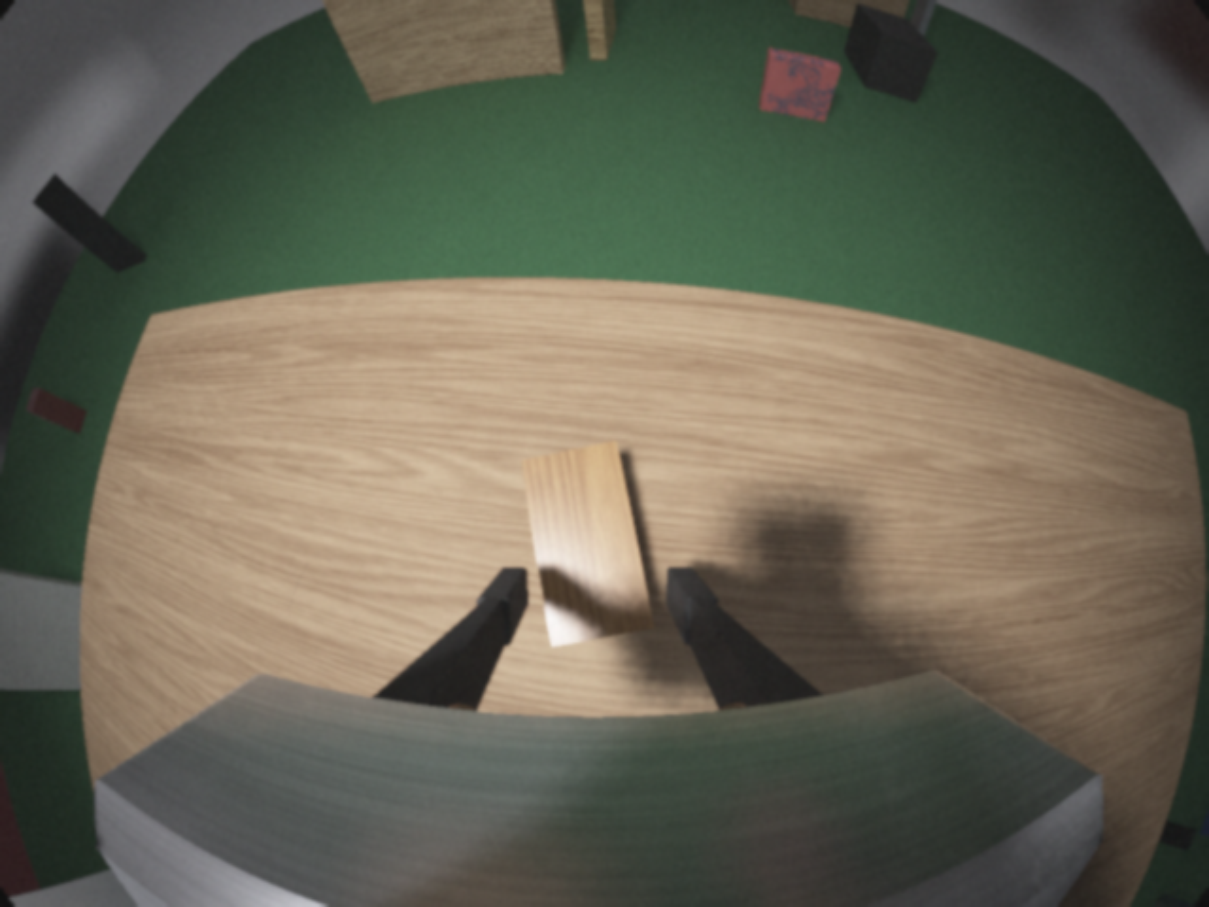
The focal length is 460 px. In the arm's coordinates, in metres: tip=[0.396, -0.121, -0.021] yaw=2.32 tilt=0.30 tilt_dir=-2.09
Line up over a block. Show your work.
Block: at (586, 545)
Spot straight below the gripper: (602, 587)
Error right in the image: about -0.007 m
Error up in the image: about 0.019 m
Image right, in the arm's axes = (cos(yaw), sin(yaw)) = (cos(2.32), sin(2.32)) = (-0.681, 0.732)
Image up, in the arm's axes = (-sin(yaw), cos(yaw)) = (-0.732, -0.681)
Move = error right * image right + error up * image up = -0.007 * (-0.681, 0.732) + 0.019 * (-0.732, -0.681) = (-0.009, -0.018) m
Goal = tip + move = (0.396, -0.121) + (-0.009, -0.018) = (0.387, -0.139) m
Length of the move = sqrt((-0.009)^2 + (-0.018)^2) = 0.02012 m
Lined up before the move (within 0.02 m)? 0.02012 >= 0.02, so no
